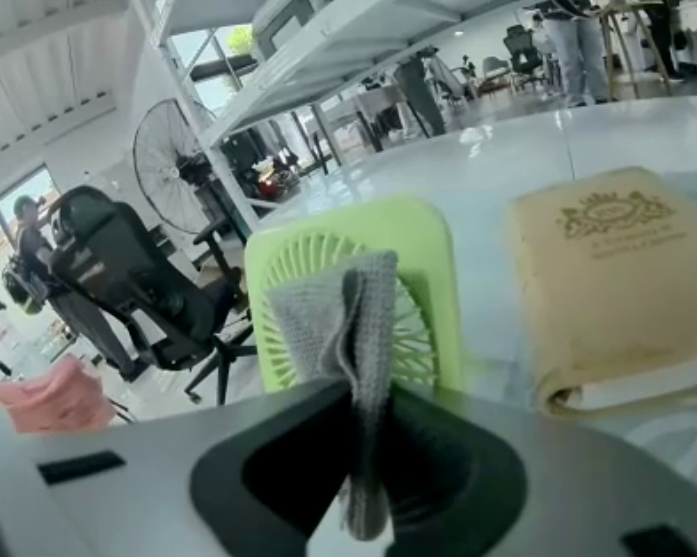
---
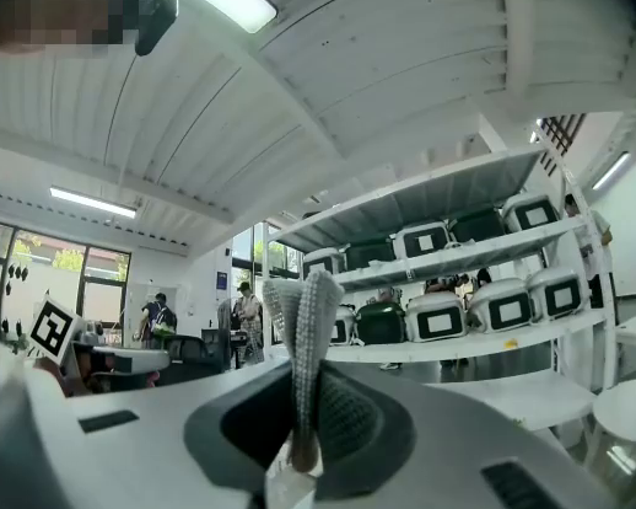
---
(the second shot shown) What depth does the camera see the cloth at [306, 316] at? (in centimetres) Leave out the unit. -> 8.9
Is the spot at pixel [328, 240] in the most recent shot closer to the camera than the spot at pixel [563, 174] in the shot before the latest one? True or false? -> false
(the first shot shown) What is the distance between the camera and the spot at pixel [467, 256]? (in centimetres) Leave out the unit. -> 28.5
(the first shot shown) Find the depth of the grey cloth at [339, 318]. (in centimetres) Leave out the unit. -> 9.9
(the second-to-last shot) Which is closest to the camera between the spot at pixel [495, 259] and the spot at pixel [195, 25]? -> spot at pixel [495, 259]
